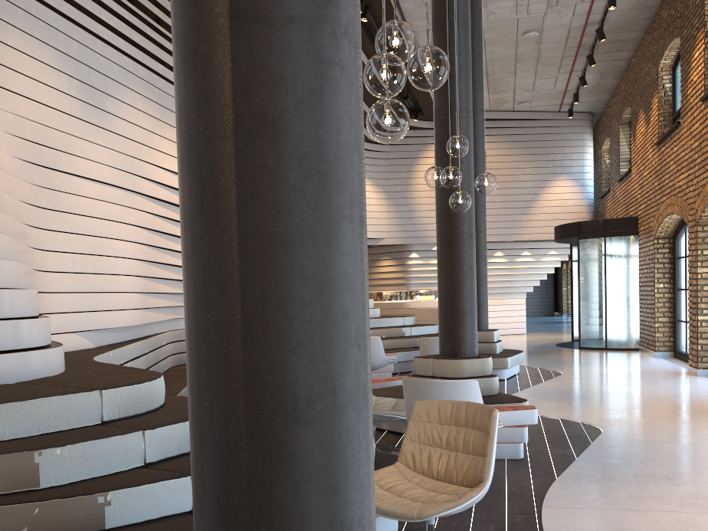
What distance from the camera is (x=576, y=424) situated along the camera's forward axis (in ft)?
21.5

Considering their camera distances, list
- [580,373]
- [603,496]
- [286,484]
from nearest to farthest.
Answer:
[286,484] < [603,496] < [580,373]

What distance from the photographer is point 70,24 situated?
6433 millimetres

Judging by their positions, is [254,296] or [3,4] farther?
[3,4]

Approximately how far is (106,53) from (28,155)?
1.78m

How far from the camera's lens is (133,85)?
746 centimetres

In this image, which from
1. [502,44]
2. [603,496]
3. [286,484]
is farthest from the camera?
[502,44]

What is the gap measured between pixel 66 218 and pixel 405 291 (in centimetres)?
1446

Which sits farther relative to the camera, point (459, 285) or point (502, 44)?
point (502, 44)

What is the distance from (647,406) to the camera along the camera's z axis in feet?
24.2

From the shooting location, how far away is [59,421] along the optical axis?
312 centimetres

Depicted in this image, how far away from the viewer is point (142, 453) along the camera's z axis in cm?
312

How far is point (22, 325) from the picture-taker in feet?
12.9

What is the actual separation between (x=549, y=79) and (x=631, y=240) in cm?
437

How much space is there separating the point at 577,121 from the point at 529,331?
6638 millimetres

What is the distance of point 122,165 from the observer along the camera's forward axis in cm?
713

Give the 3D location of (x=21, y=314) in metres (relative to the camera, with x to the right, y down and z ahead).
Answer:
(-2.02, 0.30, 4.08)

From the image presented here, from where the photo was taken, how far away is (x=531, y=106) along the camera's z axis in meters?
18.2

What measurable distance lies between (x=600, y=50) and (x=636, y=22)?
139cm

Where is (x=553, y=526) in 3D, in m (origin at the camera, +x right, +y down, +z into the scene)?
(1.12, 1.46, 3.67)

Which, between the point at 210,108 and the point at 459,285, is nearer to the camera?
the point at 210,108

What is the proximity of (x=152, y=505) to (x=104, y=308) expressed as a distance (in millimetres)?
4122

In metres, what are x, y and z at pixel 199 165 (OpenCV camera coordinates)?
(-0.28, -0.18, 1.26)
